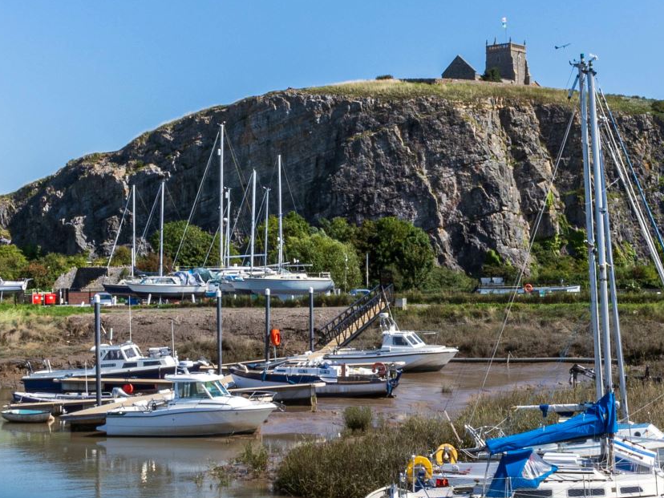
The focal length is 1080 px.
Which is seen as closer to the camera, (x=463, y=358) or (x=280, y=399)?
(x=280, y=399)

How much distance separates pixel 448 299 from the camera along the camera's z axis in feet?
256

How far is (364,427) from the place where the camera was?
108ft

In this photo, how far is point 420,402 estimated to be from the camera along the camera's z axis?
4129 cm

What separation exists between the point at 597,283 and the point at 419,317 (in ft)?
146

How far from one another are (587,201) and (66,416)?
20.6 metres

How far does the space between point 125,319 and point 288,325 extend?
32.8 feet

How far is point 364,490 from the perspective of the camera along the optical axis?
2406 centimetres

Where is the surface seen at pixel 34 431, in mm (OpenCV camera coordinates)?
(-9699, 5978, 36590)

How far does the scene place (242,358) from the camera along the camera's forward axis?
183ft

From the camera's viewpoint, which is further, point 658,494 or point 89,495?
point 89,495

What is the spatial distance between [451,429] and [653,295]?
1882 inches

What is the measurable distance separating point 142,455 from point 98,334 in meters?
8.35

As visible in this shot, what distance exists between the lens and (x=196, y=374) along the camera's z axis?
122ft

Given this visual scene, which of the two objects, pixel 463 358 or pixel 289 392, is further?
pixel 463 358

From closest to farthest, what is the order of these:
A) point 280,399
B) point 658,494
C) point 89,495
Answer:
point 658,494, point 89,495, point 280,399

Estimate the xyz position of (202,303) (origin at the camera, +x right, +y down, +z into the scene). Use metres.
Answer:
(-9.02, 3.82, 77.11)

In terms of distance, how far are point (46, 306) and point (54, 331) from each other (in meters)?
9.36

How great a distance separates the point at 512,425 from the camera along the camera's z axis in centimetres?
2681

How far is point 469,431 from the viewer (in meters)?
26.2

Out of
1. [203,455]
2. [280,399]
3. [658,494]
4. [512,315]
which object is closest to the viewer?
[658,494]

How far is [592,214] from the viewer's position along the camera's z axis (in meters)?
23.9

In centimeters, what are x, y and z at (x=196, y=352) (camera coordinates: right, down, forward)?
(-686, 529, 5631)
